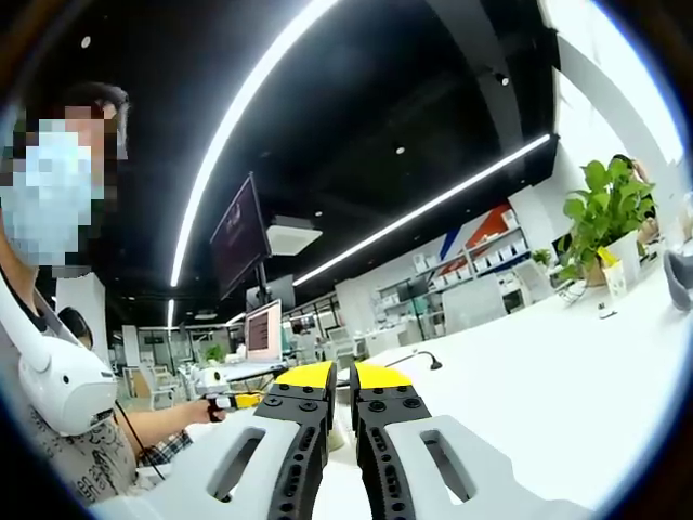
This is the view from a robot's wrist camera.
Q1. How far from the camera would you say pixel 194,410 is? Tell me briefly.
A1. Depth: 0.36 meters.

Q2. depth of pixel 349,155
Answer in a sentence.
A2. It's 2.77 meters away.

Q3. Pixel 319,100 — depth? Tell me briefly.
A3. Approximately 1.90 meters.

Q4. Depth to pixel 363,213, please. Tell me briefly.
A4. 4.14 meters.

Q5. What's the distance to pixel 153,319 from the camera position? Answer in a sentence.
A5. That's 4.72 meters.

